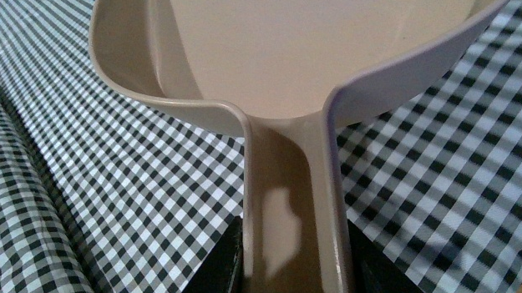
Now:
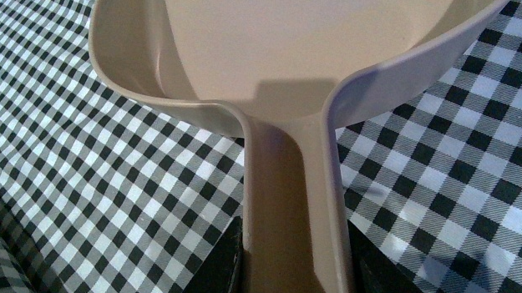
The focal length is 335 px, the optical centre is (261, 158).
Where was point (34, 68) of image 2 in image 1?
[98, 114]
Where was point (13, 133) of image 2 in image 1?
[78, 158]
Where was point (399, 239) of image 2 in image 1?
hidden
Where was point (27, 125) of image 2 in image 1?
[88, 154]
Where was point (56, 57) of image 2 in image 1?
[113, 108]
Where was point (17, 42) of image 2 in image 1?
[89, 94]
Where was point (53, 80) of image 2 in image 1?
[109, 124]
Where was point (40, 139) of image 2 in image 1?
[95, 165]
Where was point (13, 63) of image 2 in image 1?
[84, 108]
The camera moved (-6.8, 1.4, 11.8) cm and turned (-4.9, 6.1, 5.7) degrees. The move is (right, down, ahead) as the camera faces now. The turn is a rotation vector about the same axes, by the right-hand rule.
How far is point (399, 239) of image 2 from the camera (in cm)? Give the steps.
Same point in image 1: hidden, so can't triangulate
Depth by eye ≈ 16.8 cm
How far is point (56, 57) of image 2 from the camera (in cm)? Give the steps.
Same point in image 1: (113, 108)
Lens distortion: small
With the camera's turn undone = (113, 108) rotated by (4.9, -6.1, -5.7) degrees = (59, 93)
Parallax in y = 93 - 57 = 36 px
Pixels from centre = 93 - 158 = -65 px
Depth = (focal length · move down - pixels from centre · move ahead) / parallax = (335 · 1.4 - (-65) · 11.8) / 36 = (469 - (-767)) / 36 = 1236 / 36 = 34.3 cm
